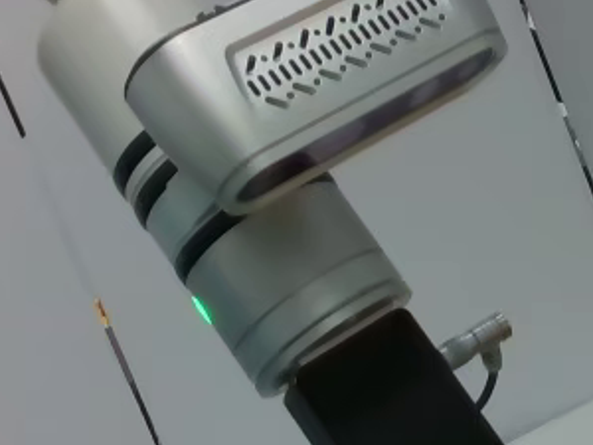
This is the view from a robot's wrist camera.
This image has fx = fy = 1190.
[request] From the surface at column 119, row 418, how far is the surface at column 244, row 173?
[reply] 652 mm
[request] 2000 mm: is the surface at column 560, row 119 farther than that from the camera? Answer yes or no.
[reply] No
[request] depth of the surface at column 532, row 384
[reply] 989 mm
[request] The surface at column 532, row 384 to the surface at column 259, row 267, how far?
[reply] 695 mm
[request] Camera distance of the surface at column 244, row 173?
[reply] 302 mm
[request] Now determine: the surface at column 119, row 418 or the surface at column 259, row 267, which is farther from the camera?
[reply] The surface at column 119, row 418
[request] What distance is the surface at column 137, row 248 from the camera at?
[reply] 930 mm
